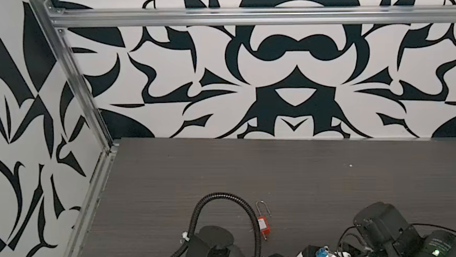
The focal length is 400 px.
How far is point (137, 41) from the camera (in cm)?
103.0
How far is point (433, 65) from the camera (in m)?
1.092
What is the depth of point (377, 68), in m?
1.101
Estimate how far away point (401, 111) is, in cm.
122.5
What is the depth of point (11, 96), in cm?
85.9
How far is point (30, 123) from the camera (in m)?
0.916
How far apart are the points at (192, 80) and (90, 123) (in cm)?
35.5
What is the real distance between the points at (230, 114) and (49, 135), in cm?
49.2
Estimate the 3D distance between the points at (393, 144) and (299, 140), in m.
0.298
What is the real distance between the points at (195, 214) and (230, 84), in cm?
65.3
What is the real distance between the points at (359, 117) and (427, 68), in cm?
23.9
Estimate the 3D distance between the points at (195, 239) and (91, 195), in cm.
71.7
